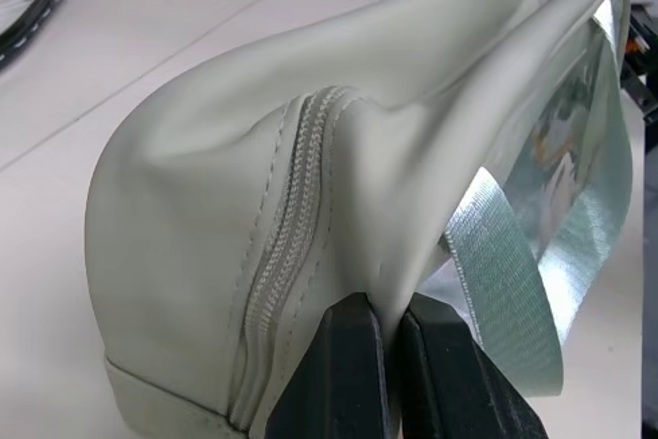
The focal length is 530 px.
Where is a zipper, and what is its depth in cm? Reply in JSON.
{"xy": [295, 224], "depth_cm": 10.6}
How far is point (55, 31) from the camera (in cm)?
45.4
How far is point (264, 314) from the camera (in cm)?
11.0
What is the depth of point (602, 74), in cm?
18.1
